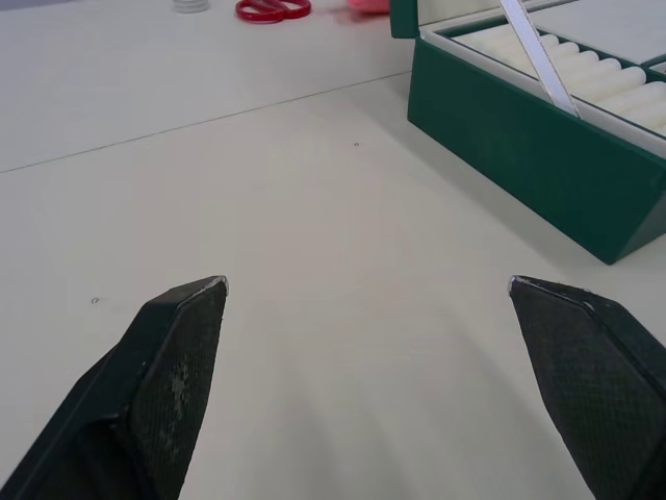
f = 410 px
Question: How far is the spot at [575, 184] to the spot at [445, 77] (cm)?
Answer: 10 centimetres.

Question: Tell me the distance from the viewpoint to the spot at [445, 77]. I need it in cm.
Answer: 26 centimetres.

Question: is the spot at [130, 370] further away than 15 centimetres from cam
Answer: No.

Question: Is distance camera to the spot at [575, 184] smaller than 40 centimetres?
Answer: Yes.

